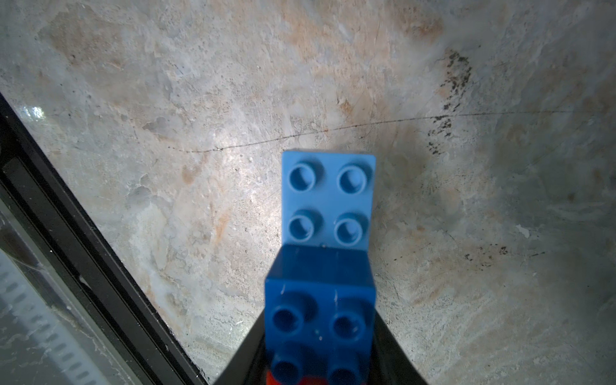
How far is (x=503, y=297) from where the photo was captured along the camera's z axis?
15.6cm

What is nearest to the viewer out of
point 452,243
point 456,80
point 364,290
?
point 364,290

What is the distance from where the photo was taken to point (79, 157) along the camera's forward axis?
167 mm

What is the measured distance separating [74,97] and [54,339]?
0.689 feet

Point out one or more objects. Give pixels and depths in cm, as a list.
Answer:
- black frame rail [83,250]: 18.3 cm
- light blue brick [328,200]: 7.2 cm

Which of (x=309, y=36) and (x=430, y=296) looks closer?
(x=309, y=36)

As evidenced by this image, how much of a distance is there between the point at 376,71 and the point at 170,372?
0.961ft

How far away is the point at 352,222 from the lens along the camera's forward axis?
7.0cm

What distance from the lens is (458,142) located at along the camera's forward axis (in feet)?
0.46

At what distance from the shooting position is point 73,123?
162 mm

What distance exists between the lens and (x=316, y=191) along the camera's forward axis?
0.237 ft

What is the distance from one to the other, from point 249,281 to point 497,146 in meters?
0.20

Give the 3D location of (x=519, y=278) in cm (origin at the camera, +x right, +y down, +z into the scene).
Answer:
(14.7, 5.8, 15.2)

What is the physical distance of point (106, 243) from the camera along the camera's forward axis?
18.1cm

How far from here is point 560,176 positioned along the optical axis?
0.14 m

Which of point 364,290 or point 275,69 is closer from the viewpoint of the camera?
point 364,290

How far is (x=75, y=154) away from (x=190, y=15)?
134mm

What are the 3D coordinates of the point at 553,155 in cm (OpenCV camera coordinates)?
(15.1, -2.1, 13.5)
